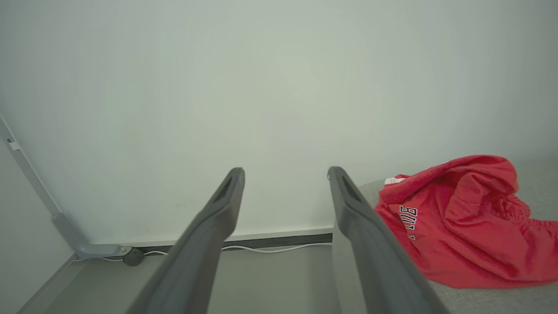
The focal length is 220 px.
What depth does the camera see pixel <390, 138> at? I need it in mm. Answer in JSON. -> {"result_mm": 531}
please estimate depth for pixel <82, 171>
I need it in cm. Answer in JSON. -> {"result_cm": 58.0}
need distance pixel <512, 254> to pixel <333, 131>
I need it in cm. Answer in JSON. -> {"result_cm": 38.5}
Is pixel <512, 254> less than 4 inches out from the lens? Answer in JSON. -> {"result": false}
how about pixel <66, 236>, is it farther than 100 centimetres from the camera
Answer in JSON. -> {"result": false}
